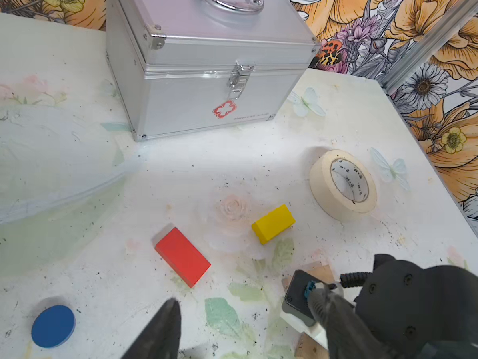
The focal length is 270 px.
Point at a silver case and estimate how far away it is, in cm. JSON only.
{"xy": [175, 60], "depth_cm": 28.9}
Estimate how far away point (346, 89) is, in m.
0.700
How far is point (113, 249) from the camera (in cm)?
29.5
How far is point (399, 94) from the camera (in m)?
0.848
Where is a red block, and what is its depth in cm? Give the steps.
Location: (186, 261)
Endpoints: (164, 237), (201, 277)
Span in pixels = sqrt((201 - 164)^2 + (277 - 237)^2) = 54 px
Actual span ≈ 6.0 cm
Distance = focal length * actual span / span in pixels = 270 * 6.0 / 54 = 30.0 cm
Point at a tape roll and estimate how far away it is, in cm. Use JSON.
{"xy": [330, 178], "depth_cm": 44.5}
